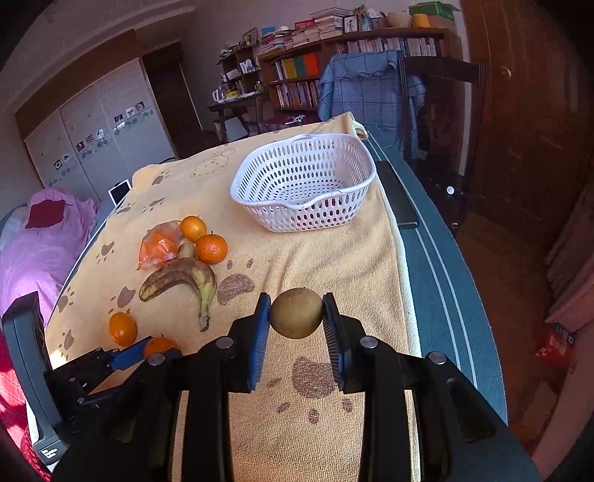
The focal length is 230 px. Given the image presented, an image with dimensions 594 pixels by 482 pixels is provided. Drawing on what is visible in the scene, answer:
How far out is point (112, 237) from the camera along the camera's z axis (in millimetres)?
402

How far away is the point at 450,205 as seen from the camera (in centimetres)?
66.0

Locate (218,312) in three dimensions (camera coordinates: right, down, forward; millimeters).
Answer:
(-80, 74, 226)

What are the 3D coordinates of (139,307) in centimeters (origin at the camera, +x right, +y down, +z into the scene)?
(-21.2, 8.7, 25.0)

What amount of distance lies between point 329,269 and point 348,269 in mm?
19

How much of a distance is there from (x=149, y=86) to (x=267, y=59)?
2.31m

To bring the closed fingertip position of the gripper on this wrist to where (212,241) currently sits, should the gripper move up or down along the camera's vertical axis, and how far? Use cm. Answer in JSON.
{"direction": "up", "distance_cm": 3.8}

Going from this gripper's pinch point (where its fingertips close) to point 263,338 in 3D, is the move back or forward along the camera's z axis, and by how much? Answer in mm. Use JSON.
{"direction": "back", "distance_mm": 34}

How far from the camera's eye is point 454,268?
0.670ft

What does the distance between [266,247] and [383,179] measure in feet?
0.67

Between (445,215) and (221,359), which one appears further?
(445,215)

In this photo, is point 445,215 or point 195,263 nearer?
point 195,263

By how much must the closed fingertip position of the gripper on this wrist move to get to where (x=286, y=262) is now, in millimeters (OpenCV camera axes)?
(-10, -15, 126)

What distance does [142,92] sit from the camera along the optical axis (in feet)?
7.68

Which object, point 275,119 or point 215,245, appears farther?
point 275,119

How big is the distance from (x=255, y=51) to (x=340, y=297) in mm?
2714

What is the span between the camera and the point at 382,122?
981 mm

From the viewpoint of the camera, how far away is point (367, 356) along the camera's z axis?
73mm

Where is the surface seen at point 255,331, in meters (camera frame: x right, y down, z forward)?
(-0.016, 0.037, 0.090)

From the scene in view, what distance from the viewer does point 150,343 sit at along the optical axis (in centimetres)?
17.3

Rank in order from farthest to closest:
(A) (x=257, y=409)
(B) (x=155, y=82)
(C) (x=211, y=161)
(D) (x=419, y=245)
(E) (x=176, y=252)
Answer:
1. (B) (x=155, y=82)
2. (C) (x=211, y=161)
3. (E) (x=176, y=252)
4. (D) (x=419, y=245)
5. (A) (x=257, y=409)

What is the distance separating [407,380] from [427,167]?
41.96 inches

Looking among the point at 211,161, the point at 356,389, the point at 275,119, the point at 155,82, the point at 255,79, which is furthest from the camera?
the point at 155,82

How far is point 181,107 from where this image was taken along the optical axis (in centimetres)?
401.4

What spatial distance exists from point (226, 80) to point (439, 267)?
3161 mm

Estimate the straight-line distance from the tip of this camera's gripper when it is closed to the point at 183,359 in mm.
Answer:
72

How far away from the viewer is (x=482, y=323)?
0.15m
